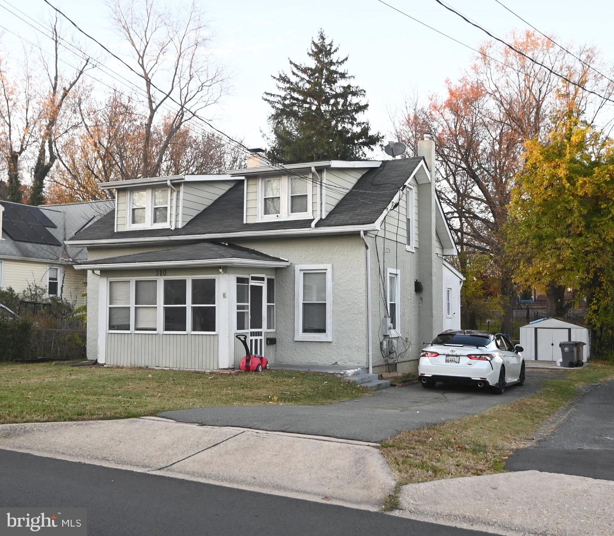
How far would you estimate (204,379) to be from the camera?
1525 centimetres

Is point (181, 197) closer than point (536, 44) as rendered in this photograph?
Yes

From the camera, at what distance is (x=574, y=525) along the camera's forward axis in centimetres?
568

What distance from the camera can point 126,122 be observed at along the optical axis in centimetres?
3912

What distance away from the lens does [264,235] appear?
1845 cm

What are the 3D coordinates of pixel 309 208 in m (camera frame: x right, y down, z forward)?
(0.08, -1.68, 18.41)

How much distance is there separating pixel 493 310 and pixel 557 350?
17.0 m

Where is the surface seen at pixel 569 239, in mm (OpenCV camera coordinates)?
(10809, -1184, 26859)

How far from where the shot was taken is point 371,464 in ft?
24.1

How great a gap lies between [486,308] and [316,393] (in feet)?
96.0

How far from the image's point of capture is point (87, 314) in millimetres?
20234

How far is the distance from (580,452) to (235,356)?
9.96 metres

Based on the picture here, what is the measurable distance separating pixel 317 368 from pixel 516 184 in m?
21.1

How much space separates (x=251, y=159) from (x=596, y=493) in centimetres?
1984

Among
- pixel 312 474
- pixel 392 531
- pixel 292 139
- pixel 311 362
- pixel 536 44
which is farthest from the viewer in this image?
pixel 292 139

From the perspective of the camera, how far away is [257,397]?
12727mm

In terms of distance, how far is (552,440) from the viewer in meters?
9.81

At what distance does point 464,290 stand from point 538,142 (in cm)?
1214

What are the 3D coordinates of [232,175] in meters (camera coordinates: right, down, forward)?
(-2.30, -2.85, 20.08)

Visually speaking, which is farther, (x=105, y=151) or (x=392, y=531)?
(x=105, y=151)

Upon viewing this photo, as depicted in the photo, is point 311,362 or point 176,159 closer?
point 311,362

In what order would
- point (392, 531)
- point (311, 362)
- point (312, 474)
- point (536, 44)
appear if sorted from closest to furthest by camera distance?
point (392, 531), point (312, 474), point (311, 362), point (536, 44)

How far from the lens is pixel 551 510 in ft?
19.7
